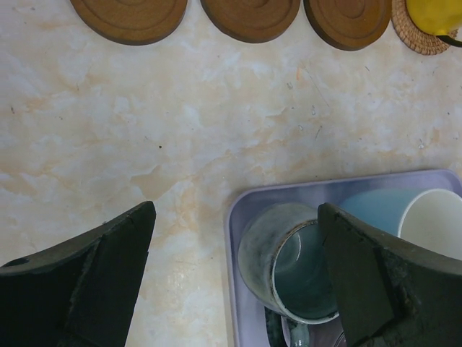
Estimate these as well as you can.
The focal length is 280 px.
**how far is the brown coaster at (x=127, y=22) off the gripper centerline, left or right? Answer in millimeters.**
102 mm left

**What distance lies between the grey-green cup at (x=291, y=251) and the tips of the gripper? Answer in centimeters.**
15.1 cm

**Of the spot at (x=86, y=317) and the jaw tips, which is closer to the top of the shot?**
the jaw tips

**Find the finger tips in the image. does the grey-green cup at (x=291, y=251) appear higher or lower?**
lower

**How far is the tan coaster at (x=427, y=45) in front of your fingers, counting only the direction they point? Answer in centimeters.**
27.0 cm

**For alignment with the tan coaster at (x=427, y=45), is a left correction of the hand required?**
nope

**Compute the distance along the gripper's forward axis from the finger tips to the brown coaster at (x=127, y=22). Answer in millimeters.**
192 mm

